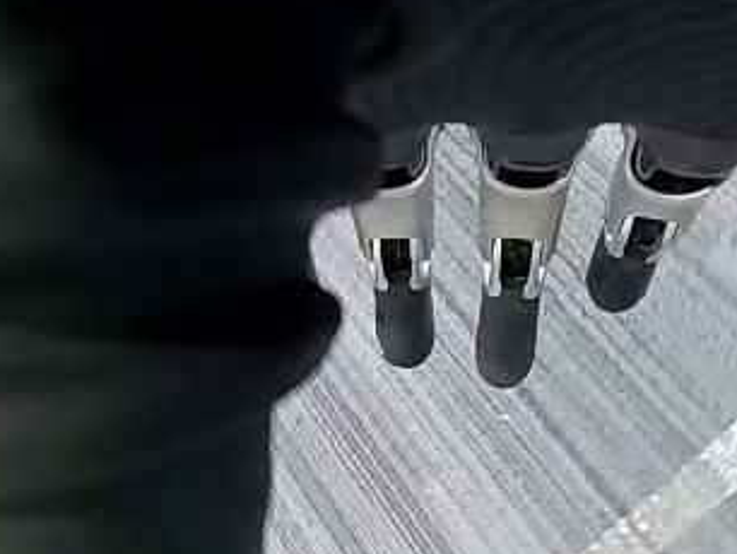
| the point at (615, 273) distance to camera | 159 mm |
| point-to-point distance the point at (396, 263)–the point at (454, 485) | 530 mm |
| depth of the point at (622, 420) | 561 mm |
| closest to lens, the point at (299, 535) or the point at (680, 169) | The point at (680, 169) |
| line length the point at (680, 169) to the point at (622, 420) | 486 mm |
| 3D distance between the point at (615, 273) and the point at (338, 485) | 600 mm |
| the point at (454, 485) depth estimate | 639 mm |
